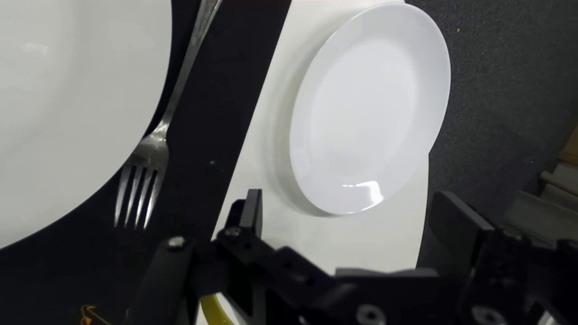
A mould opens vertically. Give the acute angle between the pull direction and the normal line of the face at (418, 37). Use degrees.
~42°

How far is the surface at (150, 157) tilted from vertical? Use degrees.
~87°

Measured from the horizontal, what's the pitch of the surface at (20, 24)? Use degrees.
~5°

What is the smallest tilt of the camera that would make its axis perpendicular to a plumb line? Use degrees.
~50°

